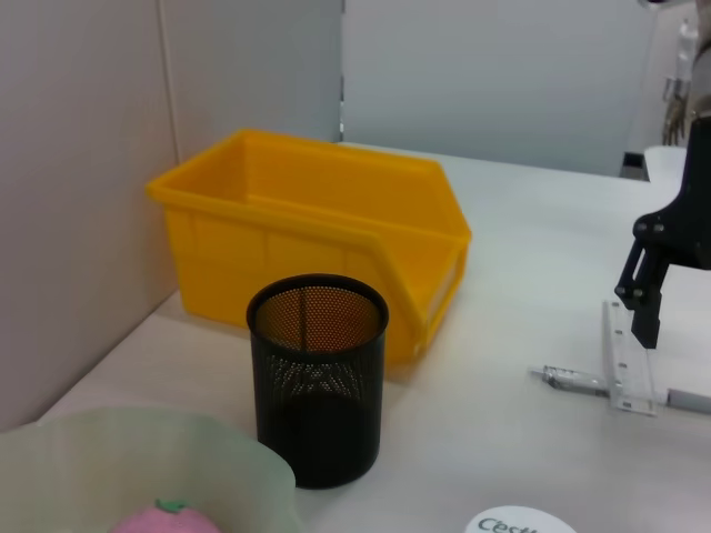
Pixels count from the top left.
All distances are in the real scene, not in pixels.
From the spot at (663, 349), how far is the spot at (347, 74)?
21.6 inches.
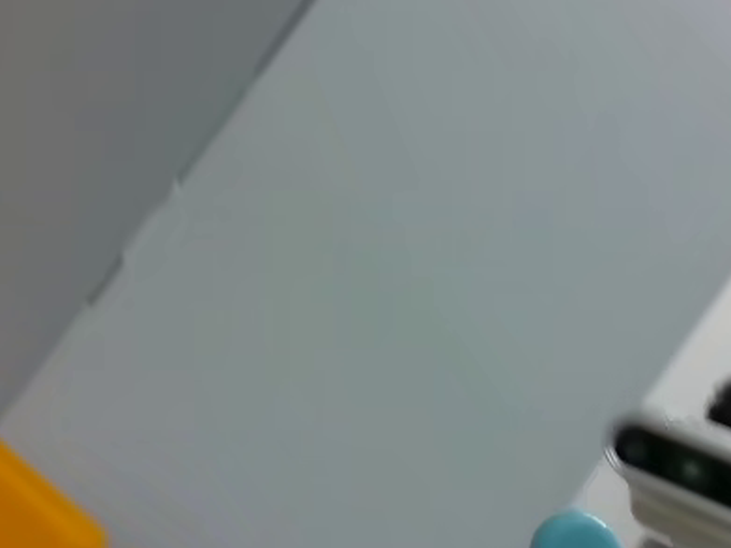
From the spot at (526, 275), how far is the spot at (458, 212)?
2.8 inches.
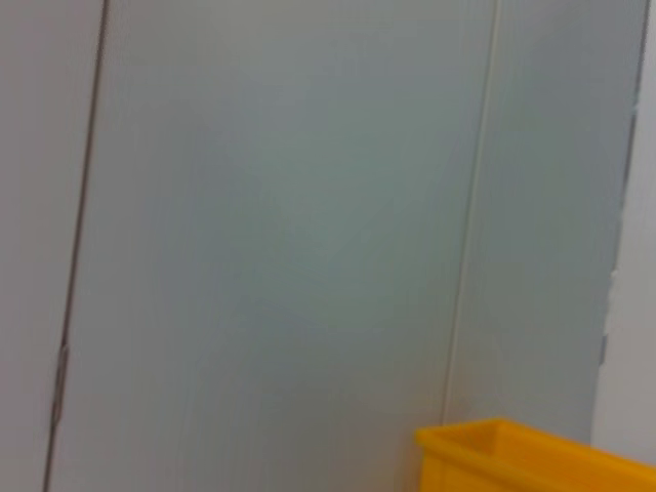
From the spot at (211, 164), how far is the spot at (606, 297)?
28.1 inches.
